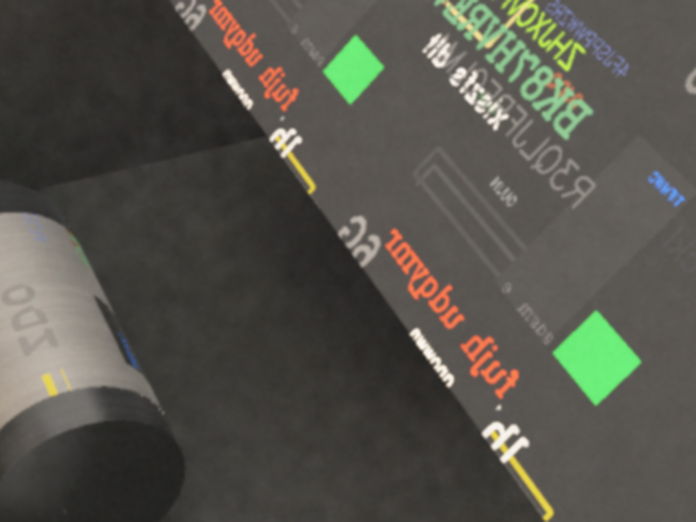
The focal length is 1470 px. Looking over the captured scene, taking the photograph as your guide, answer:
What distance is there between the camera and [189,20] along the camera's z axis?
1.508 ft

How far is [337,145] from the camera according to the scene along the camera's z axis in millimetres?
395

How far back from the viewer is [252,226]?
1.972ft

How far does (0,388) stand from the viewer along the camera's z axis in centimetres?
44.3

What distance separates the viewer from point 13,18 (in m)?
0.557

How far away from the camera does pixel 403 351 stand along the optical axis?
0.550 metres
